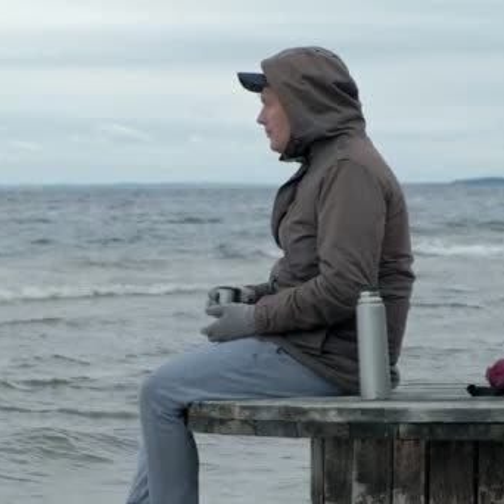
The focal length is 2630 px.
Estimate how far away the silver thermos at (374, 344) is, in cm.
793.0
